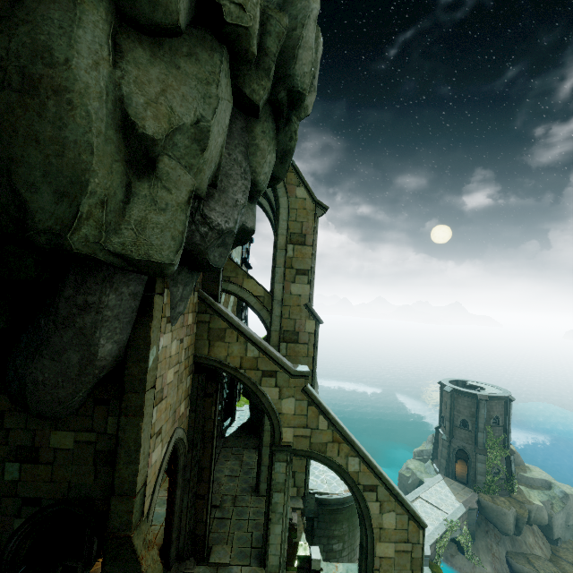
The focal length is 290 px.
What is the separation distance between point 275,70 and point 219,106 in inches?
129

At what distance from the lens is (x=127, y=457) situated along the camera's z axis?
691 cm

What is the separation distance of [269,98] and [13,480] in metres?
12.2

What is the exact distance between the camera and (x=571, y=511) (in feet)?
97.0

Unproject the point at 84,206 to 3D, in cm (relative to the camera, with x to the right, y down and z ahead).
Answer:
(-362, -144, 513)

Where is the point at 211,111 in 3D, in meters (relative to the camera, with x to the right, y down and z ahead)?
(-1.69, -3.95, 6.47)

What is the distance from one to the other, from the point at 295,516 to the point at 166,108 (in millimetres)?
17221

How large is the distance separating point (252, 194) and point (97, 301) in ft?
18.5

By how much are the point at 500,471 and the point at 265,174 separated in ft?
127

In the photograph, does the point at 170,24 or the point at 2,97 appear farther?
the point at 170,24

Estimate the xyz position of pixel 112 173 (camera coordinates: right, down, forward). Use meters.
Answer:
(-3.27, -2.13, 5.38)

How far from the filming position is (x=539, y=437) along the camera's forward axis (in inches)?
2741

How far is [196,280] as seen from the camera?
1046cm

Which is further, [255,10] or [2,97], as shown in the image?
[255,10]

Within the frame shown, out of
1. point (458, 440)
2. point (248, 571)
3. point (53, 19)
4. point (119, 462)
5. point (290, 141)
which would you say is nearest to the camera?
point (53, 19)

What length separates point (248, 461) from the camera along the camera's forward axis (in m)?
18.0

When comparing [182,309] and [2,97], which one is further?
[182,309]

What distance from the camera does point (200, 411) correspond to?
36.6ft

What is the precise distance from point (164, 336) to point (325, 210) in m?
11.2

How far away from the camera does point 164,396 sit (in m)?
8.16

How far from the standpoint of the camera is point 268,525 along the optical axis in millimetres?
10914

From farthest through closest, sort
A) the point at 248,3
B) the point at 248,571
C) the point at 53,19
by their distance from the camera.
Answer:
the point at 248,571 > the point at 248,3 > the point at 53,19

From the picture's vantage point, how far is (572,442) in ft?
216
